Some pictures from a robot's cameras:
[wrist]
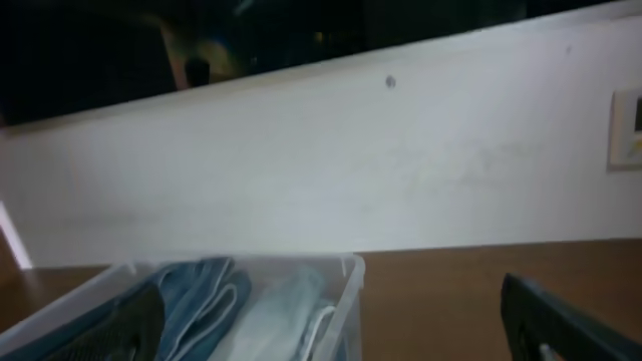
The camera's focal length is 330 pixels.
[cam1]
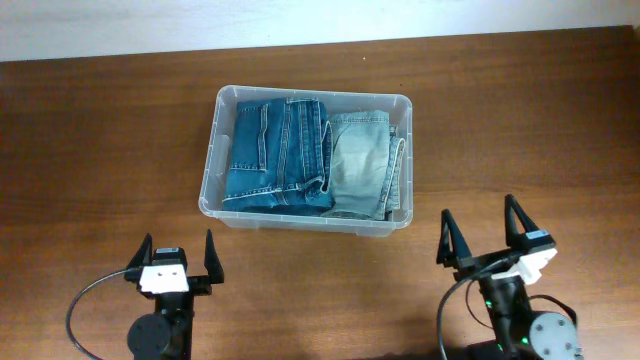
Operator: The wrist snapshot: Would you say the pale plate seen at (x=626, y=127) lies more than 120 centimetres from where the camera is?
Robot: no
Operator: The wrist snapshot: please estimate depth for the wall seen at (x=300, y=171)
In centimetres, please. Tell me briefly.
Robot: Somewhere near 67.4 centimetres.
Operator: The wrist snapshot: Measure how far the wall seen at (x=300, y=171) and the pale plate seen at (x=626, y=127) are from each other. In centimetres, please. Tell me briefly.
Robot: The distance is about 55.5 centimetres.
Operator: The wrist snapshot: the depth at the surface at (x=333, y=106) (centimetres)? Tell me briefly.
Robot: Roughly 62.1 centimetres.
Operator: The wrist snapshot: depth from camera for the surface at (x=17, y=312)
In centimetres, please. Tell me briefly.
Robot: The surface at (x=17, y=312) sits about 68.6 centimetres away.
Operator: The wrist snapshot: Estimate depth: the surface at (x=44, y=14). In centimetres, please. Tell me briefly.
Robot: Depth: 74.1 centimetres.
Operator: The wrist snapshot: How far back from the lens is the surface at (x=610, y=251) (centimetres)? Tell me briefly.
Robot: Roughly 54.2 centimetres from the viewpoint.
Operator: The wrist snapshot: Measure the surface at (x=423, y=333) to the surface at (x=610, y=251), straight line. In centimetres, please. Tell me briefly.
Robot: About 37.3 centimetres, straight-line.
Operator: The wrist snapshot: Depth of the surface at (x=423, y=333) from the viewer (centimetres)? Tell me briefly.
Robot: Estimated at 44.1 centimetres.
